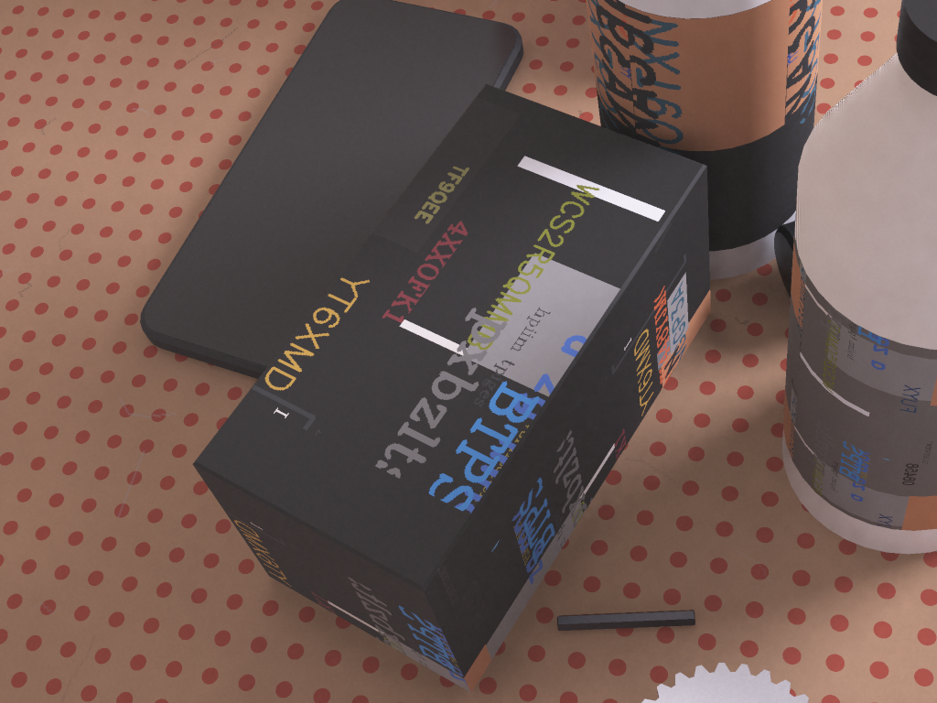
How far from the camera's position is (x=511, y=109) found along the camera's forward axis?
1.301 ft

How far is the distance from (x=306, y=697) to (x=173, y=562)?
0.060 metres

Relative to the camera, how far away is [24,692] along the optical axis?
404 mm

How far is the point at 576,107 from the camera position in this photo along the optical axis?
48.7 centimetres

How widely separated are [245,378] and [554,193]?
0.417 ft

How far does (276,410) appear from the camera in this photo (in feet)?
1.167

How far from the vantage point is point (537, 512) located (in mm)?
370

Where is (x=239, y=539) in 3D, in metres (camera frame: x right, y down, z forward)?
(-0.067, 0.055, 0.419)

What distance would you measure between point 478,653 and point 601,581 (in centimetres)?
4.3

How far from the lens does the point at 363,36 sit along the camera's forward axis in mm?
510

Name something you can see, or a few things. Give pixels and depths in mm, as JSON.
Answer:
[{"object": "box", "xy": [469, 379], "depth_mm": 352}, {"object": "phone", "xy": [322, 174], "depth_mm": 478}]

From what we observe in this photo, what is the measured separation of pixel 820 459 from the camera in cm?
36.6

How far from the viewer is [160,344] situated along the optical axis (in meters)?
0.456

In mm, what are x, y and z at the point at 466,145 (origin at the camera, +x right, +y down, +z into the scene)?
(-1, -57, 392)

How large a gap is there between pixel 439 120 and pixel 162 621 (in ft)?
0.621

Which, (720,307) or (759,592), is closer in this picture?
(759,592)

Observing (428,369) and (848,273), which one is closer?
(848,273)
